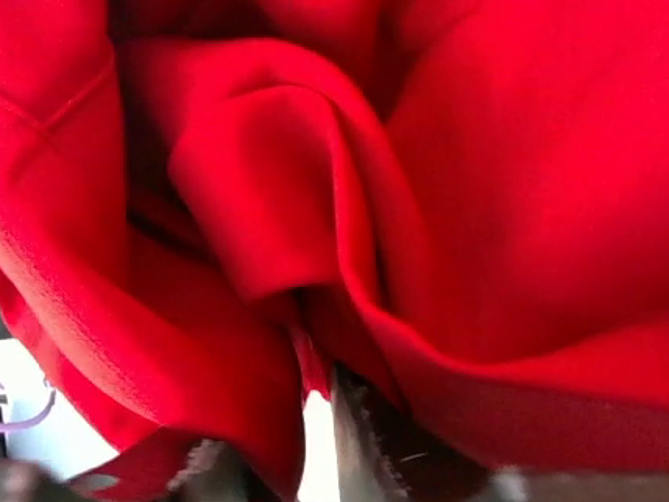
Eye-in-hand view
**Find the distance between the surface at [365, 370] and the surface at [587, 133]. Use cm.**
6.7 centimetres

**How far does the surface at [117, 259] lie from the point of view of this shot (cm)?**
12.7 centimetres

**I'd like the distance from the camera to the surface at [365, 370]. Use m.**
0.129 metres

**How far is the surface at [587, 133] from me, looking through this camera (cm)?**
13.0 centimetres

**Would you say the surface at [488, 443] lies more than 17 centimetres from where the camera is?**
No

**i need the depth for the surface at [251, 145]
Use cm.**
13.5 centimetres

